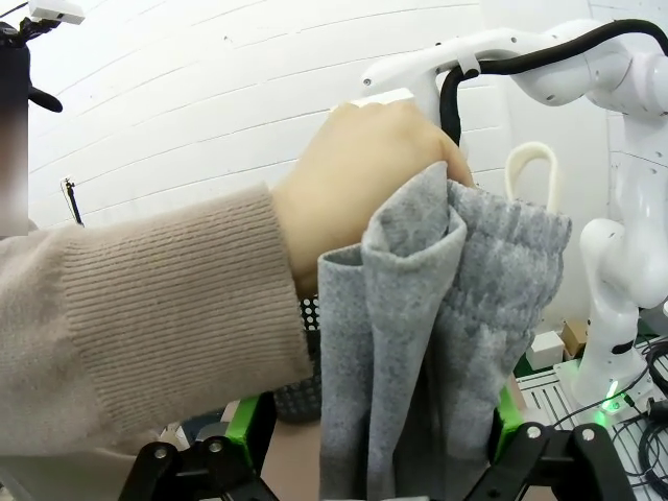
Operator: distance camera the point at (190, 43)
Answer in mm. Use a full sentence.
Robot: Seen from the camera, the point at (190, 43) lies at a depth of 1589 millimeters.
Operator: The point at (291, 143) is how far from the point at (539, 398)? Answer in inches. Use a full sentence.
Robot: The distance separating the point at (539, 398) and the point at (291, 143) is roughly 57.6 inches.
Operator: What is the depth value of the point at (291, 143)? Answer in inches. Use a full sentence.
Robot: The point at (291, 143) appears at a camera distance of 67.7 inches.
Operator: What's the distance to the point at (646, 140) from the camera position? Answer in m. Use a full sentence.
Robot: The point at (646, 140) is at a depth of 0.404 meters.
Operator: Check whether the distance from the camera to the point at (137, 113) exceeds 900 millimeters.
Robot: Yes.
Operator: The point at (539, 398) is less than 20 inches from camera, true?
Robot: No.
